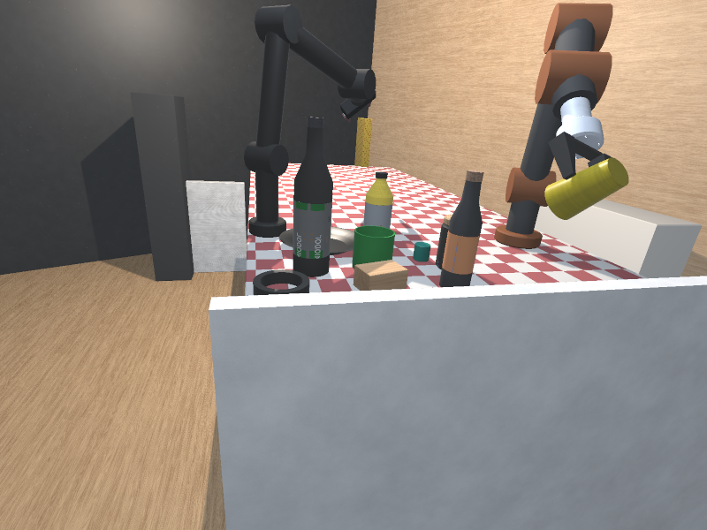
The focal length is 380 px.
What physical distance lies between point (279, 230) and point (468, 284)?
1.642 feet

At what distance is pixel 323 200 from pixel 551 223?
2147mm

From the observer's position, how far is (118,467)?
131.9 cm

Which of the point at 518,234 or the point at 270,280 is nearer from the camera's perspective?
the point at 270,280

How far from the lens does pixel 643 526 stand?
0.544m

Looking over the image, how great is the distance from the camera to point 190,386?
1.722 metres

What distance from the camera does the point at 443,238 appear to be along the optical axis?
82.5 centimetres

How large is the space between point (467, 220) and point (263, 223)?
0.525 meters

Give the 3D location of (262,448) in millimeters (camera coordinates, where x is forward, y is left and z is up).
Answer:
(321, 77, -156)

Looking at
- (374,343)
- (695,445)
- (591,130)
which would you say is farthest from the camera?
(591,130)

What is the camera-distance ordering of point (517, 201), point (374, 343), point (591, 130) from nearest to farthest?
1. point (374, 343)
2. point (591, 130)
3. point (517, 201)

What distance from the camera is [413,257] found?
90.3cm

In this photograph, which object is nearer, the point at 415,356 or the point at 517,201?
the point at 415,356

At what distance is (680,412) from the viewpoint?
0.454 meters

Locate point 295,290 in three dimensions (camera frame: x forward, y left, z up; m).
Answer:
(0.648, 0.099, -0.043)

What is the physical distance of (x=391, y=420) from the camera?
0.345 meters

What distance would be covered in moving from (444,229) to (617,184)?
319 mm

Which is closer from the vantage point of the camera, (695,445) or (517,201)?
(695,445)

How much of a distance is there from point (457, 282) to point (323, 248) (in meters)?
0.271

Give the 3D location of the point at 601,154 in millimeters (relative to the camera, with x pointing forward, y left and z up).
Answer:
(678, -446, 199)

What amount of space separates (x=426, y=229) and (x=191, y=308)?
5.839ft

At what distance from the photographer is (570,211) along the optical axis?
0.654 meters

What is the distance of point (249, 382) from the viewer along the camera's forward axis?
0.293 m
